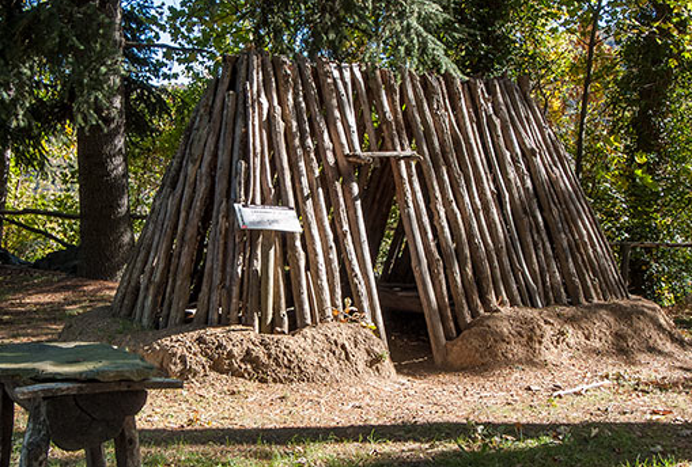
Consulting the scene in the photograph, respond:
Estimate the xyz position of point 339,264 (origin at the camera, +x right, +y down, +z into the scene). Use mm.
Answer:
(-65, 287, 7466)

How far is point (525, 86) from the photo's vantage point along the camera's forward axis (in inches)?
354

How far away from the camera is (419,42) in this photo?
911 cm

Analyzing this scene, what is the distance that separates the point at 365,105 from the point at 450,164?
39.9 inches

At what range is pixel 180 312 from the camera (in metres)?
6.51

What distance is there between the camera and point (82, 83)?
7420 millimetres

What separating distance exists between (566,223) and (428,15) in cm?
278

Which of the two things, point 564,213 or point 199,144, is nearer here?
point 199,144

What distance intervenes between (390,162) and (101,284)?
13.8 ft

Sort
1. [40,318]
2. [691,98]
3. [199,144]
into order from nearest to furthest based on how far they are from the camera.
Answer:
[199,144], [40,318], [691,98]

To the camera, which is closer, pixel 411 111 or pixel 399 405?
pixel 399 405

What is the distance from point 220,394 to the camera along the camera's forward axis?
5795 millimetres

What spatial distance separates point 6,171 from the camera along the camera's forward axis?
14.9 meters

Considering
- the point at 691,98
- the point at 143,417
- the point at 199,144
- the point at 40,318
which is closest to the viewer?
the point at 143,417

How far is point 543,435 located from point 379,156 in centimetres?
310

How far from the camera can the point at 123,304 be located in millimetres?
6974

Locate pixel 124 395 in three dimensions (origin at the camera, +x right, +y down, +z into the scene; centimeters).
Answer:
(-92, 68, 327)

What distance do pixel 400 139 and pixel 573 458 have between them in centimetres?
383

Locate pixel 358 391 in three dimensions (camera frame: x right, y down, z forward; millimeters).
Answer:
(95, 1235, 6192)

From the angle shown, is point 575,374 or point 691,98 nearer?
point 575,374

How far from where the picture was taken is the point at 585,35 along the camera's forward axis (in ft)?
46.3

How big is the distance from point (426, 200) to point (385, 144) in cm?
69

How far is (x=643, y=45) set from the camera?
42.6ft
